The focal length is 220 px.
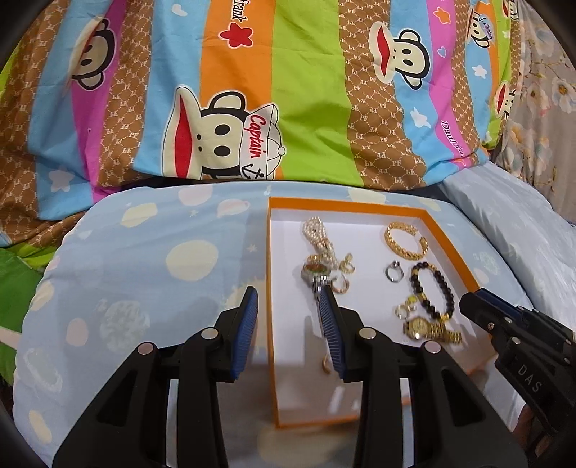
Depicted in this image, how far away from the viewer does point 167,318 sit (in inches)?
5.72

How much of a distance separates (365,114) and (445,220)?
9.72 inches

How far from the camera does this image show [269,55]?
314mm

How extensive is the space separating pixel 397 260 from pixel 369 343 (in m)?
0.178

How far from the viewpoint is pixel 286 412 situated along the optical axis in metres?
0.106

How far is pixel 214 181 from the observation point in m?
0.348

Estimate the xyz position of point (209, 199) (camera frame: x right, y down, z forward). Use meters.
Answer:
(-0.098, -0.043, 0.262)

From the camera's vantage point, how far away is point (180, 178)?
33.3 cm

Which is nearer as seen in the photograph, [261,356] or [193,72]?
[261,356]

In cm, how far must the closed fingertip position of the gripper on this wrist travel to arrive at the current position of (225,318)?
4.8

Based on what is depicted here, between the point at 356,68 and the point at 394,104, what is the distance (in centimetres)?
11.2

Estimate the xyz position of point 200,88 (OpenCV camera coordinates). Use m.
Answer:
(-0.143, -0.239, 0.285)

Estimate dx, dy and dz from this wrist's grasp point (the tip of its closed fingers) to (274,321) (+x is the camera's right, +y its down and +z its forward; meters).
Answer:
(-0.010, 0.031, 0.027)

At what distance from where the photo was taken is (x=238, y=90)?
1.046 feet

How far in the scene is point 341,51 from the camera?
0.335 metres

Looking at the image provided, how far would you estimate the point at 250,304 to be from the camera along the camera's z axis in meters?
0.104

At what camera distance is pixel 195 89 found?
0.281 metres

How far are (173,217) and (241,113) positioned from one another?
0.728ft

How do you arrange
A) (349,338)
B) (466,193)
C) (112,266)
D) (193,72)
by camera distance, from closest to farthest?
(349,338)
(112,266)
(193,72)
(466,193)

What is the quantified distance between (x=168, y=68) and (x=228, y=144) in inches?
7.45

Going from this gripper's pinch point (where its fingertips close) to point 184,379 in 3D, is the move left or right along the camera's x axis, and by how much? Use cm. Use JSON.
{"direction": "left", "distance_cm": 3.2}

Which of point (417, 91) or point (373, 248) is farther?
point (417, 91)

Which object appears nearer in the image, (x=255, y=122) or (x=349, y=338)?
(x=349, y=338)

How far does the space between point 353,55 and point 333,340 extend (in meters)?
0.506

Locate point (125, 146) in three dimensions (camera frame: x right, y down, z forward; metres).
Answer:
(-0.295, -0.158, 0.299)

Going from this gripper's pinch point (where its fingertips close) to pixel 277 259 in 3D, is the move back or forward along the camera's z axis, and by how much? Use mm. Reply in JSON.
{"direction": "forward", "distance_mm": 74}

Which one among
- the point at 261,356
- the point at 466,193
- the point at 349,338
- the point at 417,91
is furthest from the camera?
the point at 417,91
